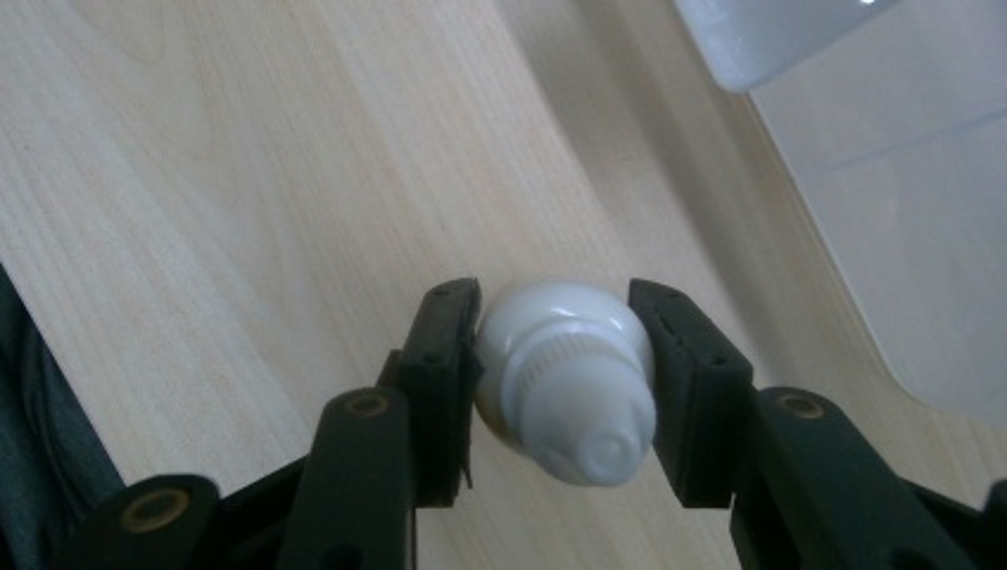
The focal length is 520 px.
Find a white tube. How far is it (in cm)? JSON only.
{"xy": [568, 381], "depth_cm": 7.1}
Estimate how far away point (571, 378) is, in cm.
7.2
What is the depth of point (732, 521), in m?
0.07
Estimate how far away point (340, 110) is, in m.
0.14
